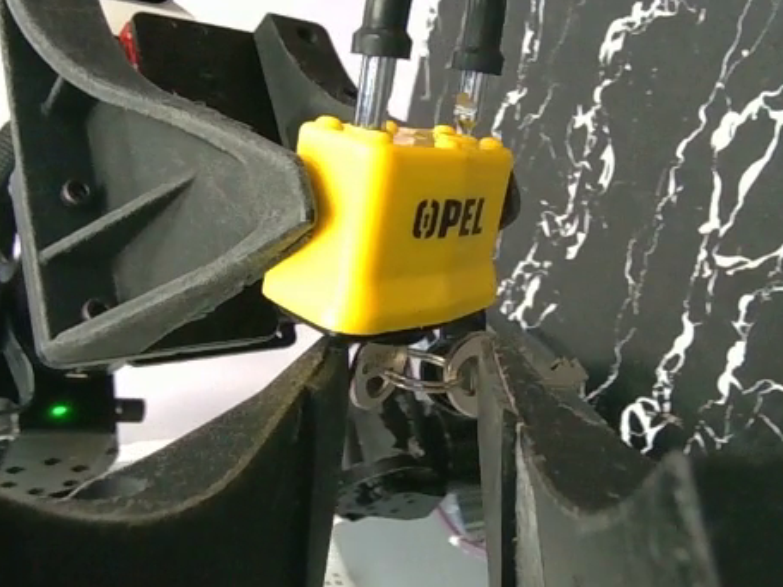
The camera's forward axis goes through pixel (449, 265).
Give the vector from the gripper fingertips to the padlock in inches, in the camera frame with x right, y down, z forward. -> (-0.1, -0.7, -0.7)
